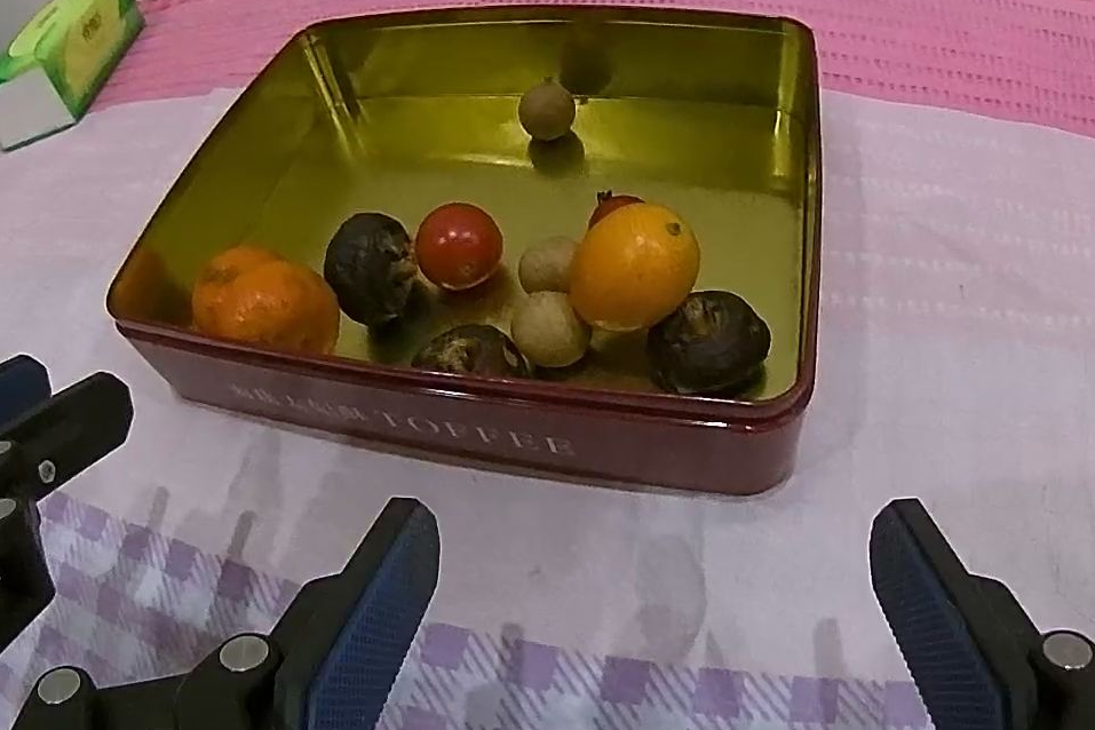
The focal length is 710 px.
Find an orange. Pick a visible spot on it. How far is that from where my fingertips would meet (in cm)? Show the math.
Where the fingertips would meet: at (656, 516), depth ≈ 12.9 cm
Orange: at (635, 266), depth ≈ 19.6 cm
Ahead = object depth − fingertip depth = 19.6 − 12.9 = 6.7 cm
Right of the fingertips ≈ -0.5 cm
Down from the fingertips ≈ -5.2 cm
Distance = √(ahead² + right² + down²) = √(6.7² + (-0.5)² + (-5.2)²) = 8.5 cm
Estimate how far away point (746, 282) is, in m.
0.245
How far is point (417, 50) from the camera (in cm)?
29.5
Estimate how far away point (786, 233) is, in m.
0.256
